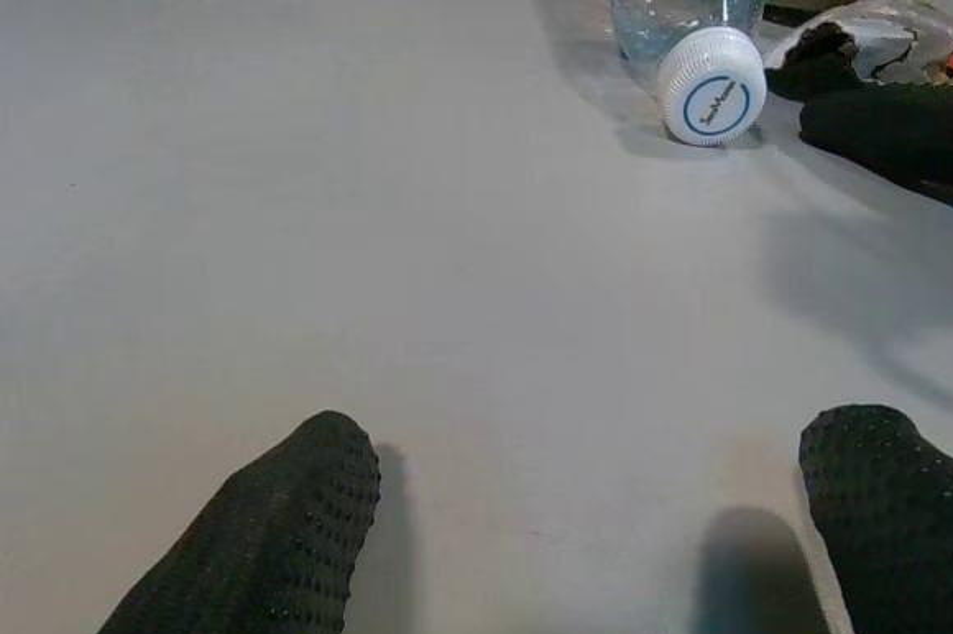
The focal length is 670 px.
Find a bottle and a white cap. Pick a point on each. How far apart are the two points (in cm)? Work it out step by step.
Bottle: at (687, 50), depth ≈ 18.2 cm
White cap: at (710, 78), depth ≈ 18.2 cm
Offset across the image ≈ 1.0 cm
Depth offset = 18.2 − 18.2 = 0.0 cm
Distance = √(offset across the image² + depth offset²) = √(1.0² + 0.0²) = 1.0 cm
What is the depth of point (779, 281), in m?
0.151
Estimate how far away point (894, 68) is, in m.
0.212
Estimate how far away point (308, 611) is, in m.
0.072
